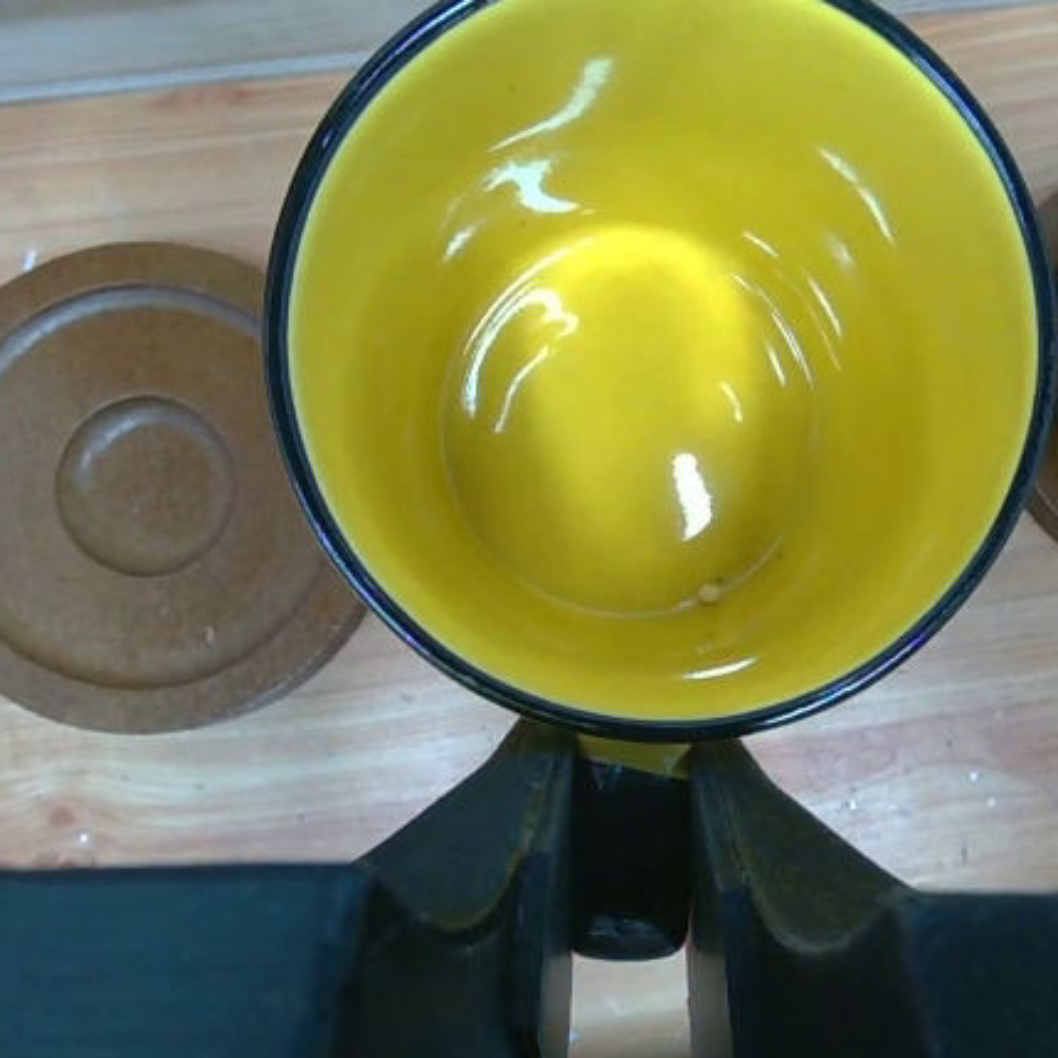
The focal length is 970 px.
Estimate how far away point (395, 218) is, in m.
0.113
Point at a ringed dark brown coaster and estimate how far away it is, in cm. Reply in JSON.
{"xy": [119, 482], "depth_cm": 21.6}
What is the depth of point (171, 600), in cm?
21.3
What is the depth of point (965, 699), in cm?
22.6
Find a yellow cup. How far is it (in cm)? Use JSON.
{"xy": [662, 371], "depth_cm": 13.7}
